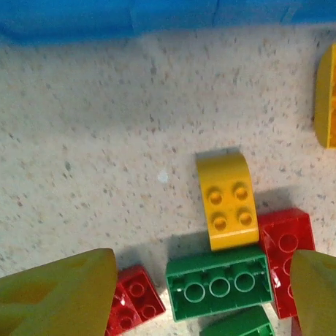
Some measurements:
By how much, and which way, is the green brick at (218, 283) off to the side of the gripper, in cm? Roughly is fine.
Probably 1 centimetre to the right.
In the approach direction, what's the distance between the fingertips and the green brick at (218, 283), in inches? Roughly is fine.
Something like 2 inches.
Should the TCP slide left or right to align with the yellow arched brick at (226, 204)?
My answer: right.
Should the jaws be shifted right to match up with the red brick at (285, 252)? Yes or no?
Yes.
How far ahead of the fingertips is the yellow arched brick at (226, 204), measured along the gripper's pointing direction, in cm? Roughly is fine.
Roughly 8 centimetres ahead of the tips.
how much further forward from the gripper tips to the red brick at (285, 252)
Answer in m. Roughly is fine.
0.07 metres ahead.
